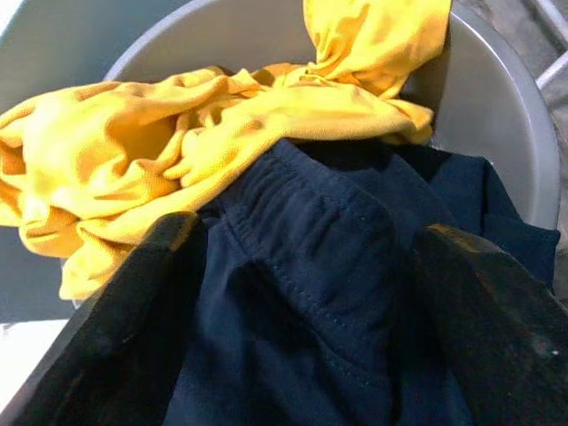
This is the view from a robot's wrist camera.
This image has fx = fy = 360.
Find the real distance, not the image one, between point x=153, y=189 and the navy garment at x=311, y=265.

90 mm

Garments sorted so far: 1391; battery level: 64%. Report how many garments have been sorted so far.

1391 garments

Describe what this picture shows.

A gripper's two dark fingers reach toward navy fabric with stitched seams, beside a yellow cloth draped over the rim of a grey round container.

Verify: point x=227, y=224 has smaller depth from the camera than the navy garment at x=311, y=265. Write 1 for yes and 0 for no.

0

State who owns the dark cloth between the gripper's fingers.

Can't tell from the photo.

How far back from the lens is point x=225, y=137?

161 mm

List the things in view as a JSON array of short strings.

["yellow cloth", "navy fabric", "grey round container", "two dark gripper fingers"]

